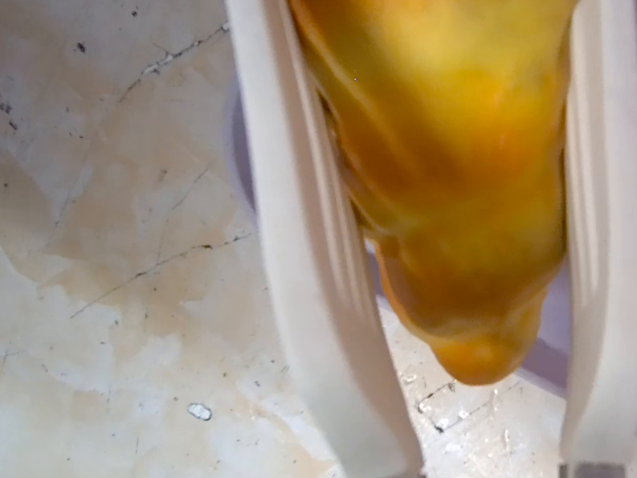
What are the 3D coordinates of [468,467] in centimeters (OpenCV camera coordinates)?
(4.8, 7.0, 16.7)

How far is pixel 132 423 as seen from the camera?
0.210 metres

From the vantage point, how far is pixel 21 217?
0.215 m

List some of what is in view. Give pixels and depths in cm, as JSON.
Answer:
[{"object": "golden braided roll", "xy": [430, 51], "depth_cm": 7.6}]

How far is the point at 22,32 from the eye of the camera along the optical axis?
207mm

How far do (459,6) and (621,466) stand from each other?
5.9 cm

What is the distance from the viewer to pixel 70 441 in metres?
0.219

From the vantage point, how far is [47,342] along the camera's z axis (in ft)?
0.713

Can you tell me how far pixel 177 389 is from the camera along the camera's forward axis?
7.95 inches

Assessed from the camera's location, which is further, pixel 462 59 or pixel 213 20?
pixel 213 20

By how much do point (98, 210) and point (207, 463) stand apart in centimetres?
8.4

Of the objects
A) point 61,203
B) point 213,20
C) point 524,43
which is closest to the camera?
point 524,43

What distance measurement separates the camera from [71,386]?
21.6cm

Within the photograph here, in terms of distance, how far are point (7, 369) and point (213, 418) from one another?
72mm

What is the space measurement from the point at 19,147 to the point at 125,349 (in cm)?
6.6

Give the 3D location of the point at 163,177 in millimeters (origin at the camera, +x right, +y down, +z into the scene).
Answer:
(-44, -16, 196)

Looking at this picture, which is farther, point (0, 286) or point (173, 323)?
point (0, 286)

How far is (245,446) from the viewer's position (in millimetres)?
195
